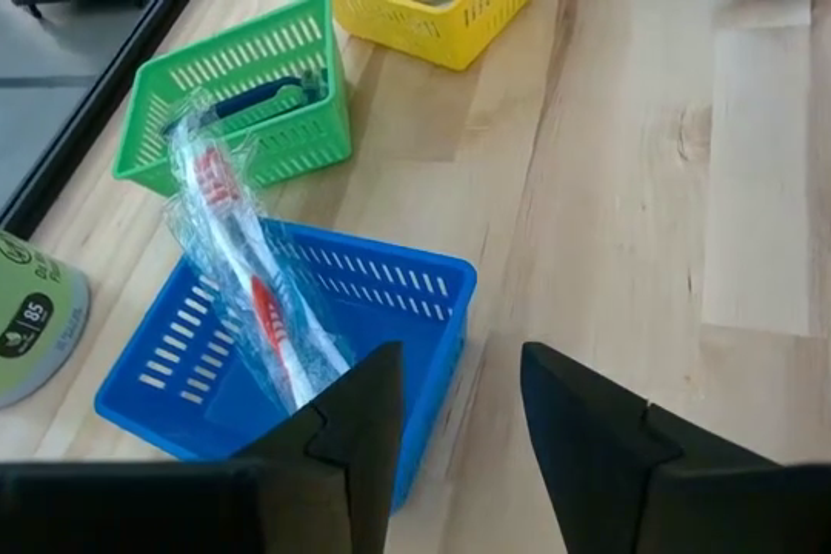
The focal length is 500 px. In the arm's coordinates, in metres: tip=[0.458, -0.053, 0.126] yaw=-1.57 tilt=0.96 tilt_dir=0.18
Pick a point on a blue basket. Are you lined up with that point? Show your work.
Blue basket: pixel (180, 397)
Going straight down, the gripper lands at: (521, 484)
Offset right in the picture ≈ -0.167 m
Offset up in the picture ≈ 0.048 m
Picture right, in the arm's axes = (cos(yaw), sin(yaw)) = (cos(-1.57), sin(-1.57)) = (0.001, -1.000)
Picture up, in the arm's axes = (-sin(yaw), cos(yaw)) = (1.000, 0.001)
Move = offset right × picture right + offset up × picture up = -0.167 × (0.001, -1.000) + 0.048 × (1.000, 0.001) = (0.048, 0.167) m
Target = tip + move = (0.458, -0.053) + (0.048, 0.167) = (0.506, 0.114) m
Distance to move = √(0.048² + 0.167²) = 0.174 m
Lined up (within 0.02 m)? 0.174 ≥ 0.02, so no
